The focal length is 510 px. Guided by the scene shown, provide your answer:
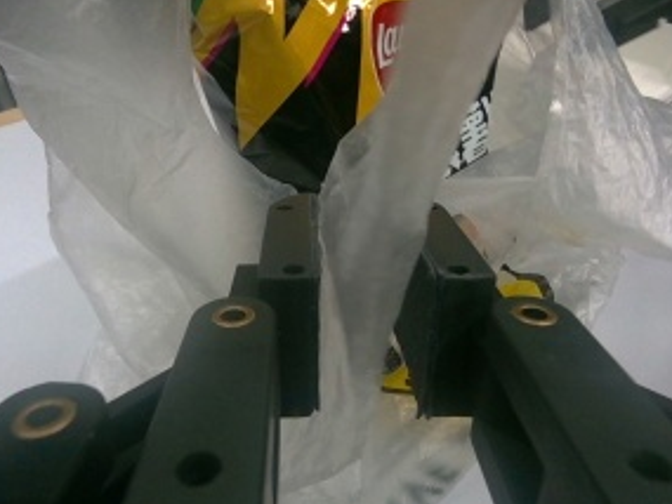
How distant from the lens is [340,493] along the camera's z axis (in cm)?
21.3

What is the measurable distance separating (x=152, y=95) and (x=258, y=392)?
0.125m

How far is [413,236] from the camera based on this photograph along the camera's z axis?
3.80 inches

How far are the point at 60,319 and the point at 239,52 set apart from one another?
7.15 inches

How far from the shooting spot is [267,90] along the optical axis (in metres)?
0.190

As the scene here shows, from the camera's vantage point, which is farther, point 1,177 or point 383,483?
point 1,177

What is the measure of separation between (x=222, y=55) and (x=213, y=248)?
0.237 feet

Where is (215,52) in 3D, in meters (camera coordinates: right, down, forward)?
(-0.044, -0.073, 0.186)

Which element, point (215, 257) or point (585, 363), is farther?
point (215, 257)

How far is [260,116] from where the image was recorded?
194 mm

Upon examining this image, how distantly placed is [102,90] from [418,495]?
0.194 m

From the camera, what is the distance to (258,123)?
0.195 metres

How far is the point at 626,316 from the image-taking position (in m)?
0.300

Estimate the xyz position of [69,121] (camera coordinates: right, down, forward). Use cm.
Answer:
(-8.0, -3.9, 14.9)

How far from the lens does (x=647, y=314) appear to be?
303 mm

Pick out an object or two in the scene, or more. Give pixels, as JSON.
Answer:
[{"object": "strip", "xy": [385, 191]}]

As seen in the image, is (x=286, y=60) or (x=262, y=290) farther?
(x=286, y=60)

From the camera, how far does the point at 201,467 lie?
54mm
